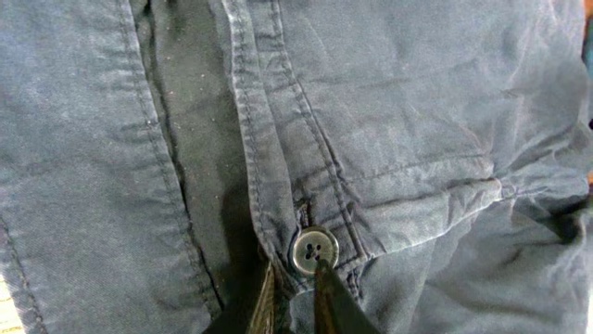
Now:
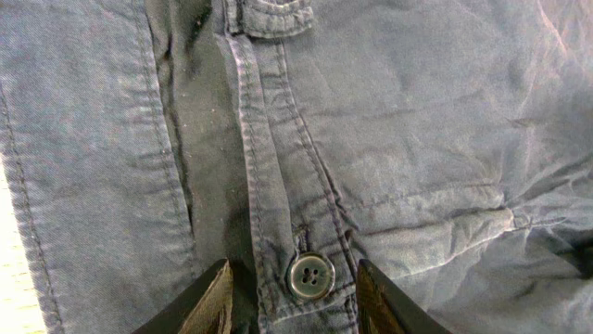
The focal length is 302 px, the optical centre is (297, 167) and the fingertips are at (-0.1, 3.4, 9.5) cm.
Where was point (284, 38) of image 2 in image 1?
out of view
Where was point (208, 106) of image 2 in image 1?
[196, 71]
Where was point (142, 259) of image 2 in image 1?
[132, 243]
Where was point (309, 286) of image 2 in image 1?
[312, 262]
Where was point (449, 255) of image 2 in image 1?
[447, 226]
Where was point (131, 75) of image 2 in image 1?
[105, 32]
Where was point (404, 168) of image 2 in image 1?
[402, 138]
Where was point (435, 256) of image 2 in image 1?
[434, 227]
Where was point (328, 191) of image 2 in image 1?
[329, 162]
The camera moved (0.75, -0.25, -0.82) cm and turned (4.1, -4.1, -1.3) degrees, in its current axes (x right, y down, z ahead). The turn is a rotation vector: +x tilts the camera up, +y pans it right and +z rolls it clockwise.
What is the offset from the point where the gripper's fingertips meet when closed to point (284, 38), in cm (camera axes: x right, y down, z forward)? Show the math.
Match in image 1: out of view, so can't triangulate
Depth ≈ 11.7 cm
Right of the camera = (x − centre x) × depth / focal length = (284 − 297) × 11.7 / 302 = -0.5 cm
Down from the camera = (y − centre y) × depth / focal length = (38 − 167) × 11.7 / 302 = -5.0 cm
From the fingertips = (right, down, depth) − fingertips = (-0.5, -5.0, 11.7) − (-0.1, 3.4, 9.5) = (-0.4, -8.4, 2.2) cm
Between the fingers? no
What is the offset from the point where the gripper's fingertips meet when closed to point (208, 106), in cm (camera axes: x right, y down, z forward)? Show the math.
Match in image 1: (196, 71)
Lens distortion: small
Corrected for the turn = (196, 71) rotated by (-4.1, 4.1, 1.3) degrees = (223, 94)
Shift in x = 223 − 208 = 15 px
Pixels from centre = 223 − 297 = -74 px
Depth = (focal length × move right − pixels from centre × move ahead) / shift = (302 × 0.75 − (-74) × (-0.82)) / 15 = (226.5 − 60.68) / 15 = 165.82 / 15 = 11.1 cm
Right of the camera = (x − centre x) × depth / focal length = (208 − 297) × 11.1 / 302 = -3.3 cm
Down from the camera = (y − centre y) × depth / focal length = (106 − 167) × 11.1 / 302 = -2.2 cm
From the fingertips = (right, down, depth) − fingertips = (-3.3, -2.2, 11.1) − (-0.1, 3.4, 9.5) = (-3.2, -5.6, 1.6) cm
Between the fingers? no
